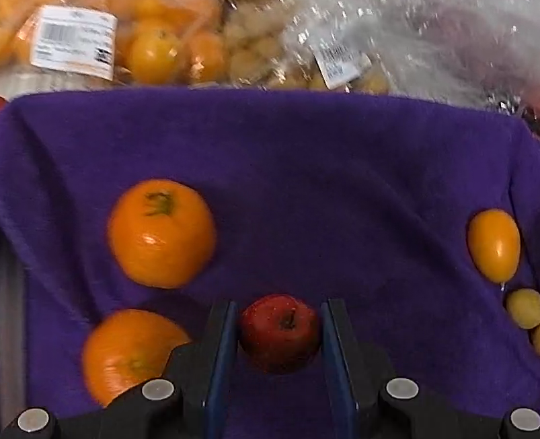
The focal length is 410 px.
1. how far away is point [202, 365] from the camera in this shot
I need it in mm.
88 mm
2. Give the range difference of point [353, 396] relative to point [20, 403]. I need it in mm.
-48 mm
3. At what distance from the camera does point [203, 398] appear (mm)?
77 mm
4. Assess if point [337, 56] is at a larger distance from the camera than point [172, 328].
Yes
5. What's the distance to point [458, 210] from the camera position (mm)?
231 mm
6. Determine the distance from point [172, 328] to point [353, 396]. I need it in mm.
80 mm
